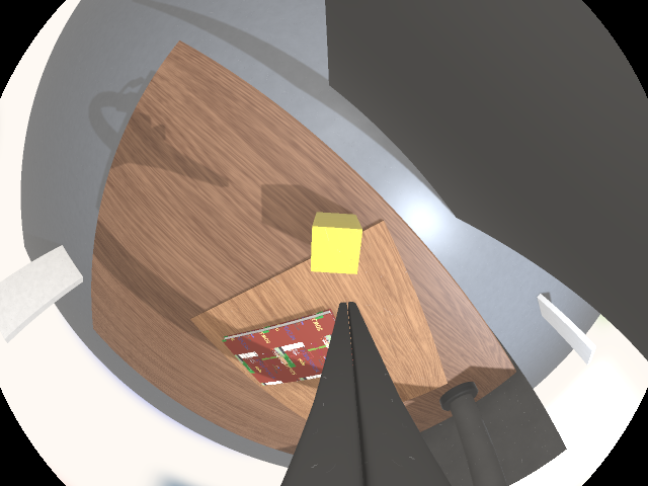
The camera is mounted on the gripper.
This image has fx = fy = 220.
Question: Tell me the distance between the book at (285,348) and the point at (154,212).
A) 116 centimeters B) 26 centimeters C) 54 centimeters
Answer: B

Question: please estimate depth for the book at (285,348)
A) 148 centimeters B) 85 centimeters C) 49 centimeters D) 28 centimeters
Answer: D

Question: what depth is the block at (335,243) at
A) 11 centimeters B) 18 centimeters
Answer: B

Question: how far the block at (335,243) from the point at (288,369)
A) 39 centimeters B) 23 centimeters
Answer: B

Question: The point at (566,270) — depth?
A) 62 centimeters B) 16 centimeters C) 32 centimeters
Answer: C

